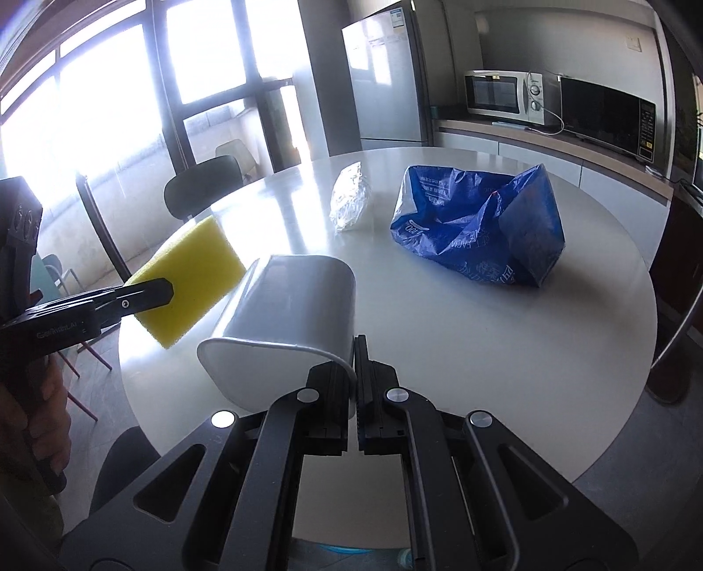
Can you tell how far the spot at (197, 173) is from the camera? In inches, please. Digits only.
52.8

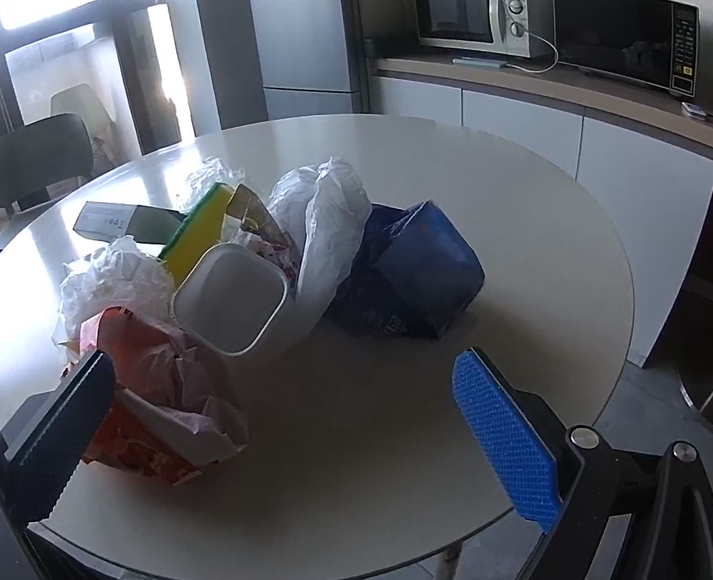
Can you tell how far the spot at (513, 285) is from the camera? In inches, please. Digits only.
13.5

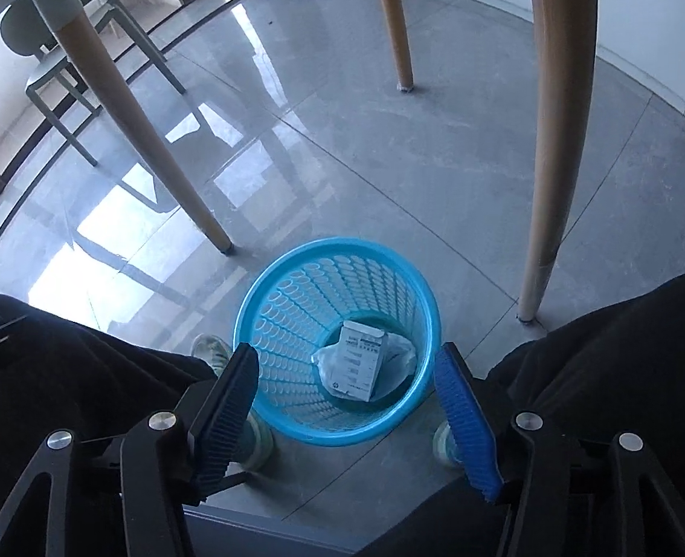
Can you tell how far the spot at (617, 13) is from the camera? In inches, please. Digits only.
26.8

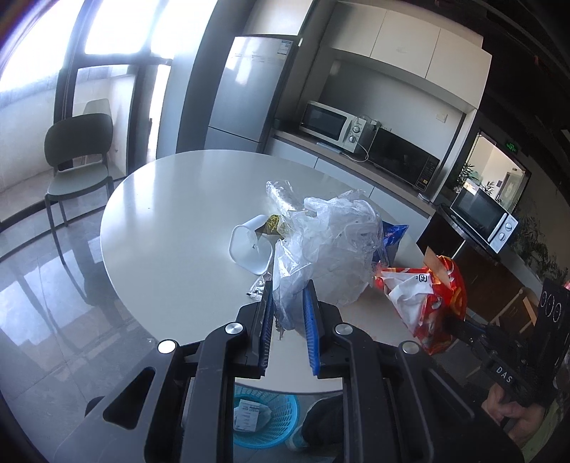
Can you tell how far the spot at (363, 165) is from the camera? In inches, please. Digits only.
49.4

